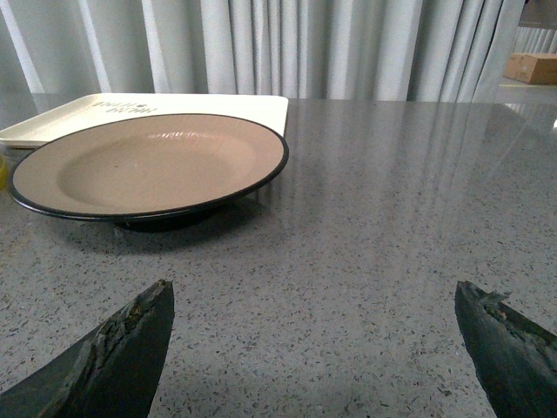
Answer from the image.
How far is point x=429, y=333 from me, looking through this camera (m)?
0.192
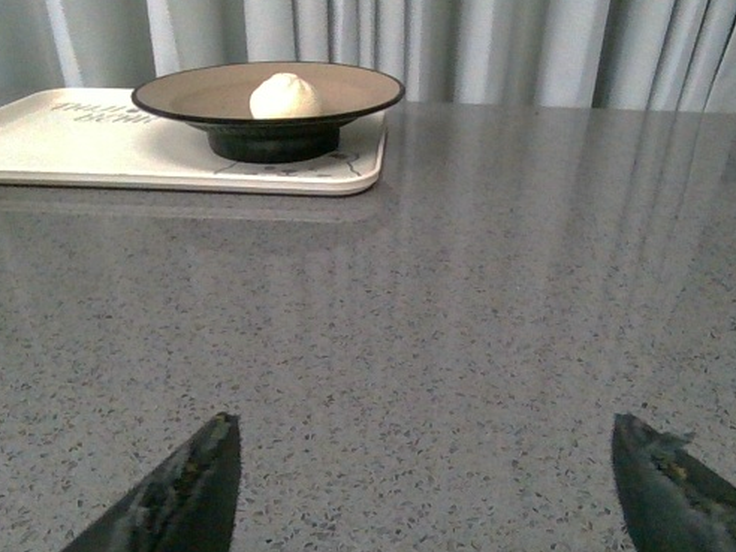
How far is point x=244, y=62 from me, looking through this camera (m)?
0.722
